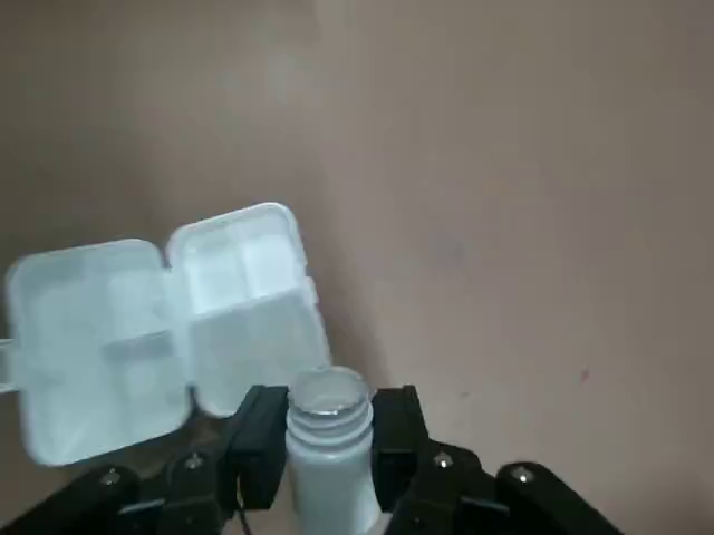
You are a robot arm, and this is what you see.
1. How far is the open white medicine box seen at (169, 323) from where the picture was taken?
237 millimeters
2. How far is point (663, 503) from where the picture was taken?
260 millimeters
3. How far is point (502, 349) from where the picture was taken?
267 millimeters
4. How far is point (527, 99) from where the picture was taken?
297 millimeters
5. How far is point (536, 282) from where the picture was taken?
276 millimeters
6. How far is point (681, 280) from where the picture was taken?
285 millimeters
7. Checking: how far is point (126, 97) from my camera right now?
271 millimeters
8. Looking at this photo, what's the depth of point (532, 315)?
272 millimeters
